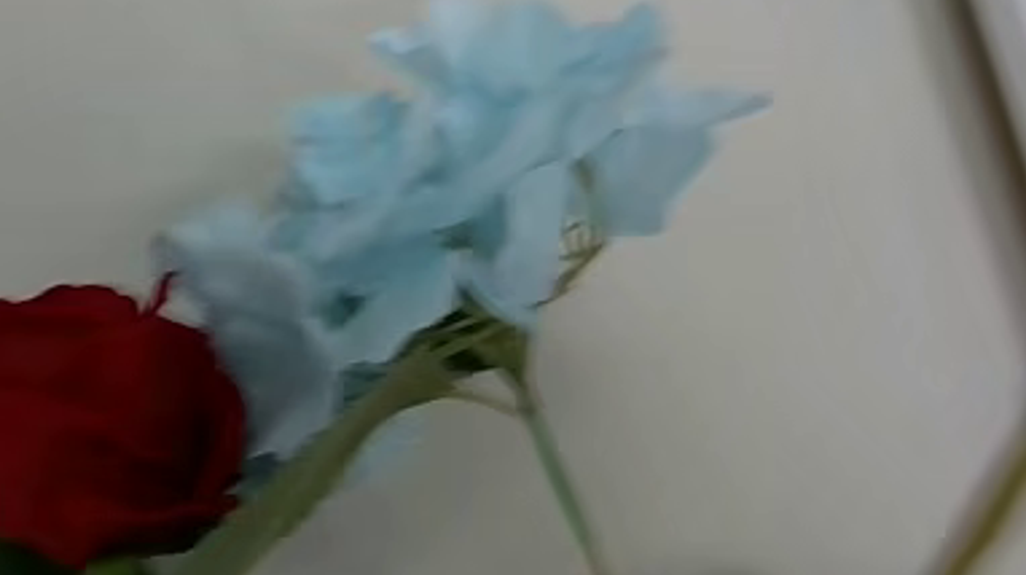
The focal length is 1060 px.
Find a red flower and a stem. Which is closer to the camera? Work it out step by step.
Red flower: pixel (71, 428), depth ~ 22.1 cm
Stem: pixel (527, 404), depth ~ 33.5 cm
Depths: 22.1 < 33.5
Closer to the camera: red flower
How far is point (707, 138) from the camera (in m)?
0.261
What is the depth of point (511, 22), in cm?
28.5
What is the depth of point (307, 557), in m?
0.314
